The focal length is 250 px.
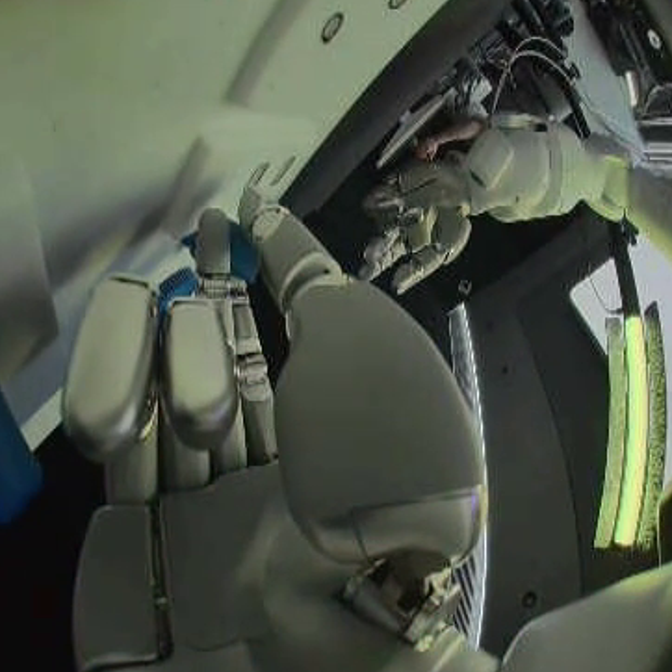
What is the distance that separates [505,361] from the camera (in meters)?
1.954

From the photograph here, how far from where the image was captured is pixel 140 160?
56mm

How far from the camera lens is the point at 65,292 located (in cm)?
5.7

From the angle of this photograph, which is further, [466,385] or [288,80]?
[466,385]

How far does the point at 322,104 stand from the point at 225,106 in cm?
8.2

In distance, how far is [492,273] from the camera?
2582 mm

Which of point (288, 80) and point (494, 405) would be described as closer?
point (288, 80)

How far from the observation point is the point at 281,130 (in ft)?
0.390

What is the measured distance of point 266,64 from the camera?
0.213 ft

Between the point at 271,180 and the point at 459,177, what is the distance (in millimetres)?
223

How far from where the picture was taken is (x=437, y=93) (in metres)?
1.049

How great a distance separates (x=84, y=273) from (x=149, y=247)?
0.133 ft

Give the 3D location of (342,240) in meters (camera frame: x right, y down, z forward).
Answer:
(0.045, -0.436, 1.399)

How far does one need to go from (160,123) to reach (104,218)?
0.111 ft

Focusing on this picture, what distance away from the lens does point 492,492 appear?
55.15 inches

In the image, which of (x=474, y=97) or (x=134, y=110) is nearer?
(x=134, y=110)

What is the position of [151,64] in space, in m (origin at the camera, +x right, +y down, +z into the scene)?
(-0.043, -0.055, 0.035)

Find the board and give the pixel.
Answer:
(15, 223)
